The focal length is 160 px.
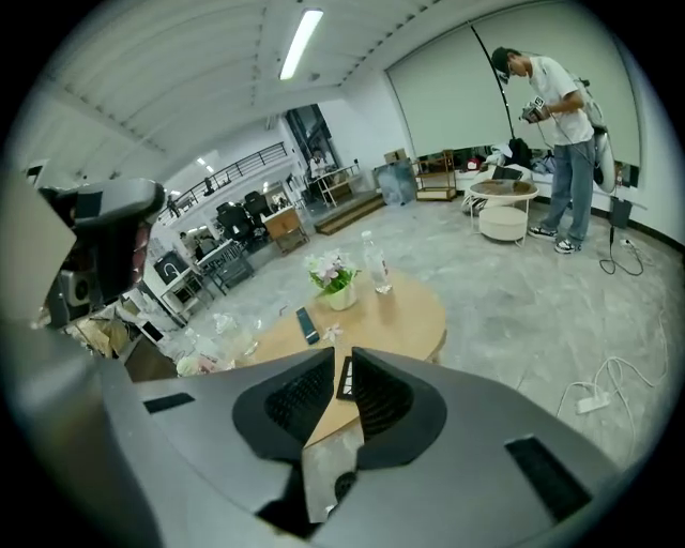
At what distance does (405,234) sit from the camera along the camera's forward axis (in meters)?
1.860

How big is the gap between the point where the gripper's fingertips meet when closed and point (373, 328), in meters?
0.393

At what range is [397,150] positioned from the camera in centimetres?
263.0

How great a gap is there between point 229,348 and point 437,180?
11.070 feet

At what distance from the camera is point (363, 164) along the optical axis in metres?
3.680

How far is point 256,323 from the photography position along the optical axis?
155.7cm

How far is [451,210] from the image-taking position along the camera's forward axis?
1919mm

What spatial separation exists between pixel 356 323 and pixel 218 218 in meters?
3.641

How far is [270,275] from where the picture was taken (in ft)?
8.234

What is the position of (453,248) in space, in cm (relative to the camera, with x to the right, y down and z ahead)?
(100.7, -20.0, 129.3)

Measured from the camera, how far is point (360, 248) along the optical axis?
6.599 feet

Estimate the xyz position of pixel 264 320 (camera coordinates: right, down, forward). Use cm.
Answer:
(-81.5, 52.2, 155.6)

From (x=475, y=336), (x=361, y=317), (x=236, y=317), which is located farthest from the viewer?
(x=236, y=317)

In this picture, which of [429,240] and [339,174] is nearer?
[429,240]

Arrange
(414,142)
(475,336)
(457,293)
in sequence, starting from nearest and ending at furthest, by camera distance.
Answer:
(475,336), (457,293), (414,142)

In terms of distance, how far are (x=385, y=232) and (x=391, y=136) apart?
2.255 meters

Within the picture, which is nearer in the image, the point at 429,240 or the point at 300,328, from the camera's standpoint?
the point at 300,328

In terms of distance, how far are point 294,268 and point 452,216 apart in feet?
7.472

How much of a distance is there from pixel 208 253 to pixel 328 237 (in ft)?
8.267

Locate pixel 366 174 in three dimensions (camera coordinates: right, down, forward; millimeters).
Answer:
(627, -2509, 3831)

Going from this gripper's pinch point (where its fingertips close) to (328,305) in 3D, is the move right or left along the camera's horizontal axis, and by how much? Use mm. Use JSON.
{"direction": "left", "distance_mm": 51}

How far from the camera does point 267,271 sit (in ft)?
9.026

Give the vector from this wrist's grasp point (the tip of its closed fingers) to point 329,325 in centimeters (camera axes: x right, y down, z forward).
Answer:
(-4.0, 13.8, 43.3)

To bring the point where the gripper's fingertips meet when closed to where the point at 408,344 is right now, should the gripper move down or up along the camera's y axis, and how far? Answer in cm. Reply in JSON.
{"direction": "down", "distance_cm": 13.8}

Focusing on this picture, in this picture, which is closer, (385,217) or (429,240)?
(429,240)

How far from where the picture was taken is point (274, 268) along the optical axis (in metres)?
2.716

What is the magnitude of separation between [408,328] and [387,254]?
131.3 centimetres
